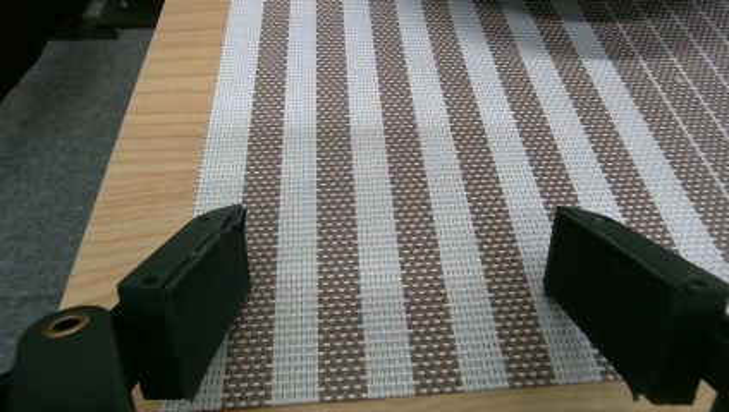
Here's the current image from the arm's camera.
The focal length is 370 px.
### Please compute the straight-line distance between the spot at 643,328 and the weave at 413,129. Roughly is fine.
3 inches.

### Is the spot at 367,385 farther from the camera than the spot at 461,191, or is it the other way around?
The spot at 461,191.

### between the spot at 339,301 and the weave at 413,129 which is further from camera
The weave at 413,129.

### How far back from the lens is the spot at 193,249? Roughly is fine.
3 inches.

